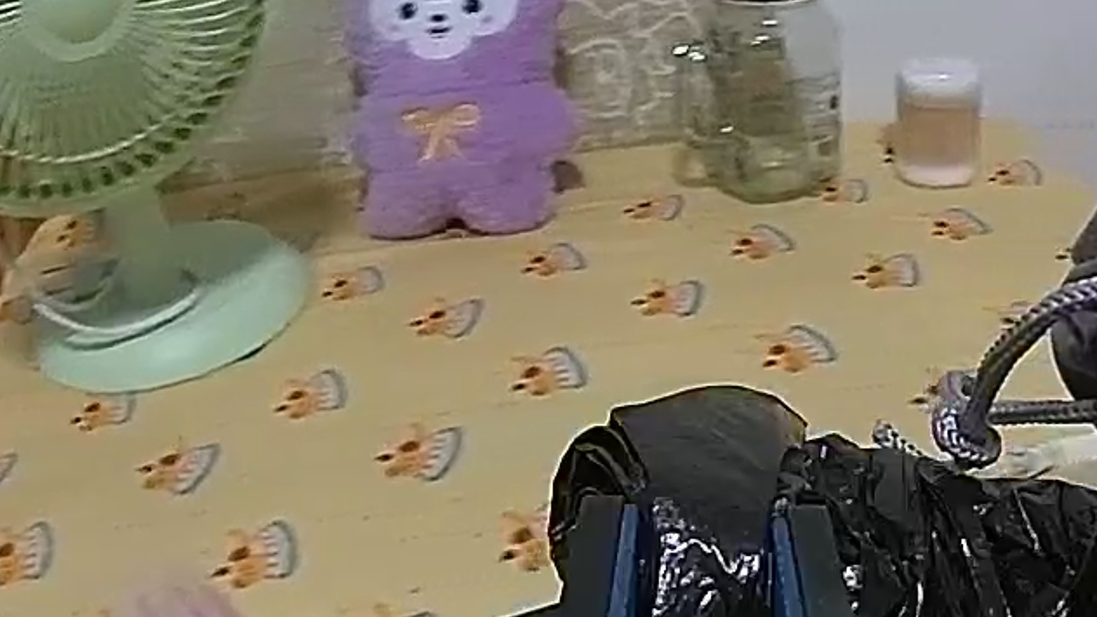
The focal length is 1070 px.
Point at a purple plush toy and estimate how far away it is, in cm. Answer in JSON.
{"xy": [451, 82], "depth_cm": 60.9}
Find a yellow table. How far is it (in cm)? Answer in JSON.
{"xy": [369, 430], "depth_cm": 46.7}
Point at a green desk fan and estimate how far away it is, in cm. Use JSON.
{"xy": [73, 47], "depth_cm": 39.2}
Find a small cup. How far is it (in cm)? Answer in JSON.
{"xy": [937, 126], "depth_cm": 65.8}
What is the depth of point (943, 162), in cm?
67.1
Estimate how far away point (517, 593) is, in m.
0.373
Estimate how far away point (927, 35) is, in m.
0.761
